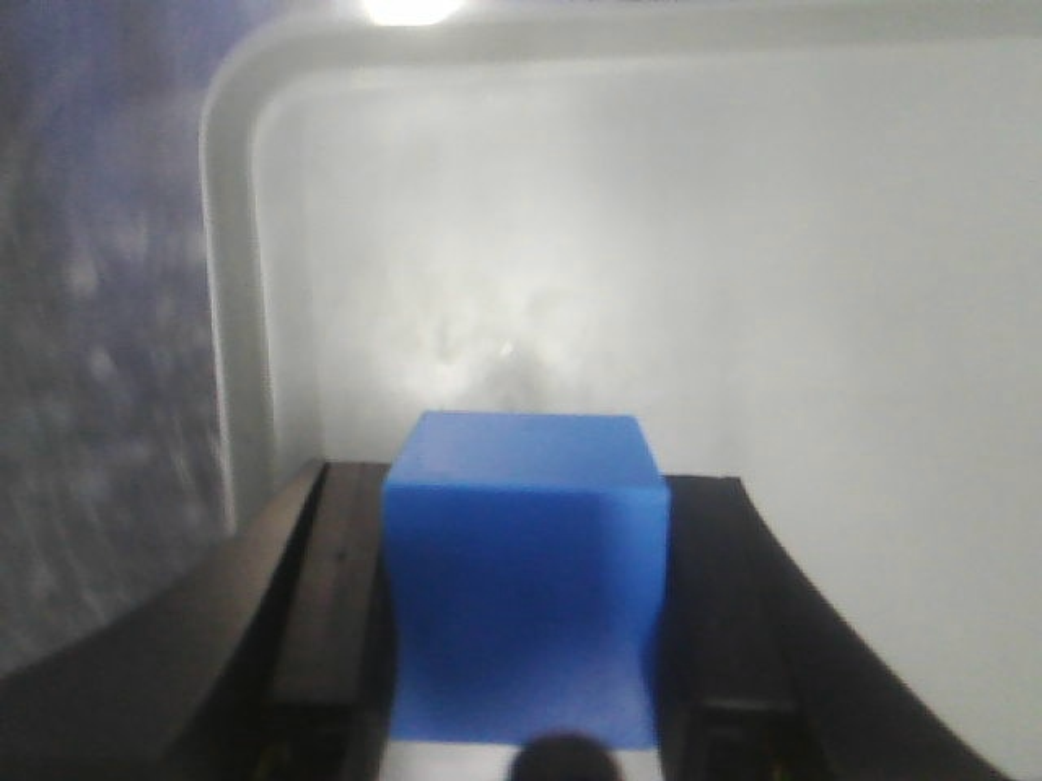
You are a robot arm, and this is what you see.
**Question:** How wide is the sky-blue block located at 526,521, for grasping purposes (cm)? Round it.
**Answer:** About 3 centimeters.

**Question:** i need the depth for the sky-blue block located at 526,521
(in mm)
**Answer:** About 92 millimeters.

